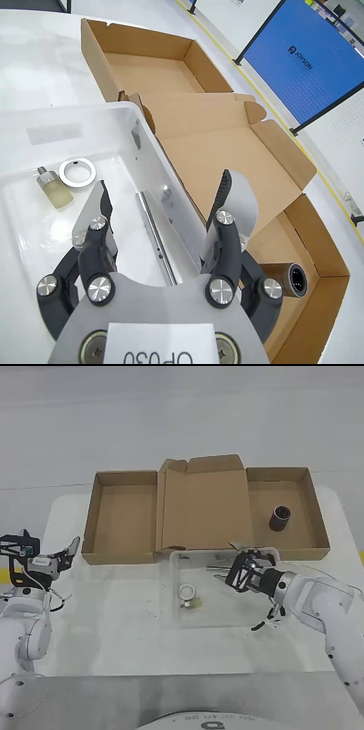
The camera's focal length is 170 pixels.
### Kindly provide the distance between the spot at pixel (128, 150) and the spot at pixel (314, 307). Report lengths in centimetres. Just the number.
47.4

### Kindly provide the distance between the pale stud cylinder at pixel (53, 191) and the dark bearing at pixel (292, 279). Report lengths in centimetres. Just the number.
36.2

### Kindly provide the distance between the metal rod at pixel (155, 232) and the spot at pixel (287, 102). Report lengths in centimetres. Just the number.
276.4

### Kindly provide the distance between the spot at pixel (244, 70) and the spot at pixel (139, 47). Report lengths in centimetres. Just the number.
270.8

